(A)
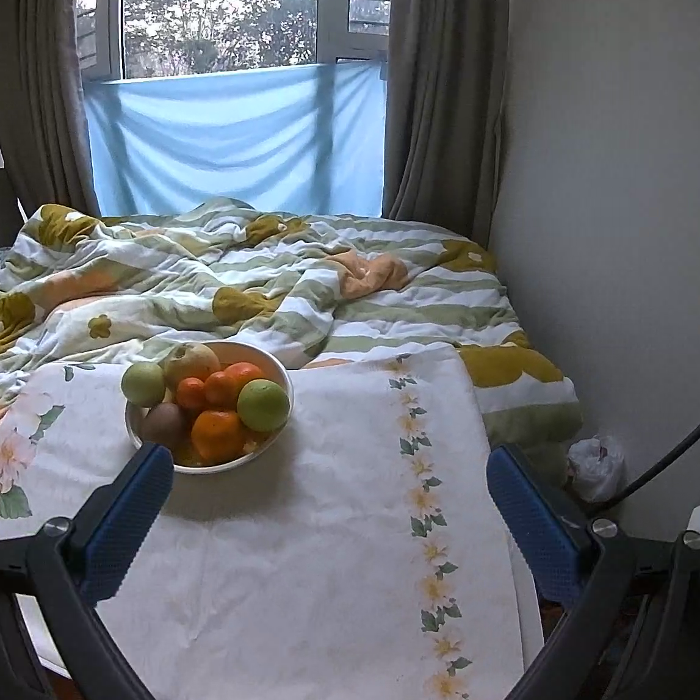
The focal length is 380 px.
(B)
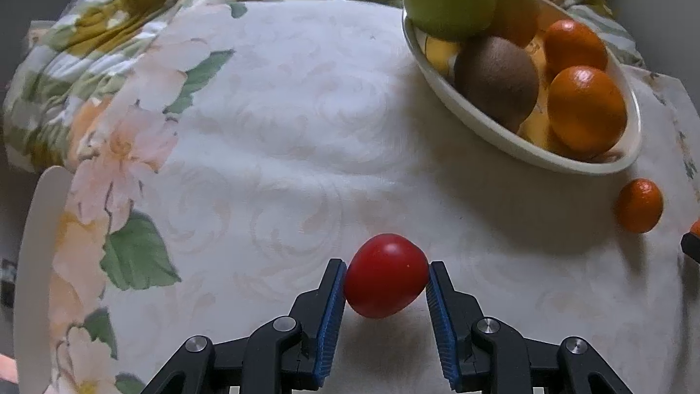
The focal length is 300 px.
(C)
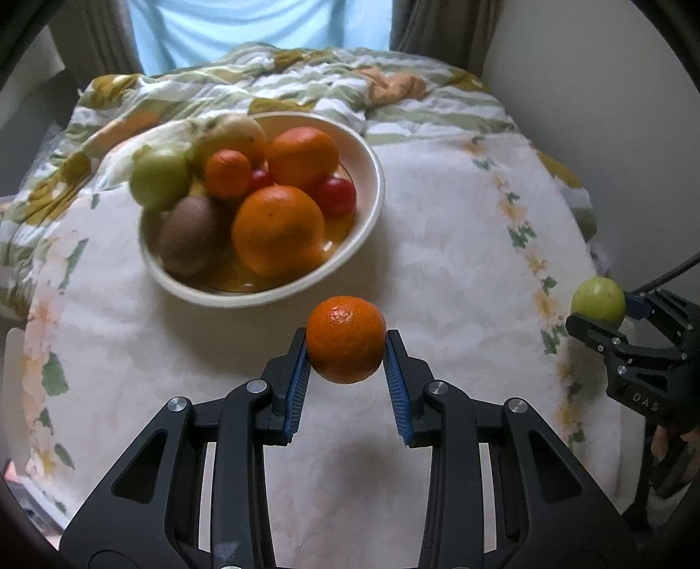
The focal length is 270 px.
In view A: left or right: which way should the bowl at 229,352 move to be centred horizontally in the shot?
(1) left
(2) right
(2)

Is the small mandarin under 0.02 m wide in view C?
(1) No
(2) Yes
(1)

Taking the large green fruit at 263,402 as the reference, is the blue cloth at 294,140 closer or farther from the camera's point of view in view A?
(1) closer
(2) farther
(2)

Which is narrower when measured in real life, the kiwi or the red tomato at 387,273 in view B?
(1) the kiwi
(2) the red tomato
(2)

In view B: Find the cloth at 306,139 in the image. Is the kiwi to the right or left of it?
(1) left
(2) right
(2)

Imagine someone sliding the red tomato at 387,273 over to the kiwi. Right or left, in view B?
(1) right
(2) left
(1)

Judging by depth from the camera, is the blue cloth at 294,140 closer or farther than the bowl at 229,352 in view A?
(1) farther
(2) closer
(1)

